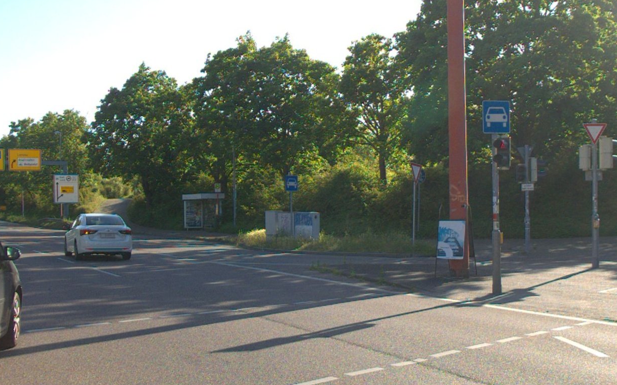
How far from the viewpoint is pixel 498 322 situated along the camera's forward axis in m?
11.0

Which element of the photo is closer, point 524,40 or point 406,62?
point 524,40

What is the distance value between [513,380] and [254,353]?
109 inches

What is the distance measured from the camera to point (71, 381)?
7210 millimetres

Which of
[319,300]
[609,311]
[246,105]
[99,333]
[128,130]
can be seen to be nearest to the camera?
[99,333]

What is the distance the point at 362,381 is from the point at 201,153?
52.4m

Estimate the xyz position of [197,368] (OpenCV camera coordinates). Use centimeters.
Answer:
(-108, 163, 785)

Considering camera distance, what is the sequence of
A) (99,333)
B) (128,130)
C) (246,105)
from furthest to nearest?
(128,130) → (246,105) → (99,333)

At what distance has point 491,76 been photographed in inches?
1367

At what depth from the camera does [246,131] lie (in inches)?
1959

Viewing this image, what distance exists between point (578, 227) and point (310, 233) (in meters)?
11.2

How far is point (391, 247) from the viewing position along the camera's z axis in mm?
28586

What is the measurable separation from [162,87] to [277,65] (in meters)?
12.8

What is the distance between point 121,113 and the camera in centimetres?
6152

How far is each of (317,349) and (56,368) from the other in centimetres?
281

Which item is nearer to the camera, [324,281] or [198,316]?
[198,316]

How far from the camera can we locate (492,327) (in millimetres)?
10570

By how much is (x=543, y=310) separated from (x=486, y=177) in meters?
26.0

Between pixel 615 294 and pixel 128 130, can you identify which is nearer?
pixel 615 294

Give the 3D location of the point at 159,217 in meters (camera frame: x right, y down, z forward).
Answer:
(-11.95, 1.95, 64.90)

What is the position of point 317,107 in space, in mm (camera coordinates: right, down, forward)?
(474, -4106, 41145)

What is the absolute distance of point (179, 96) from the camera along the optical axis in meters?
57.1

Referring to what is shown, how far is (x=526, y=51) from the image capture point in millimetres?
30223
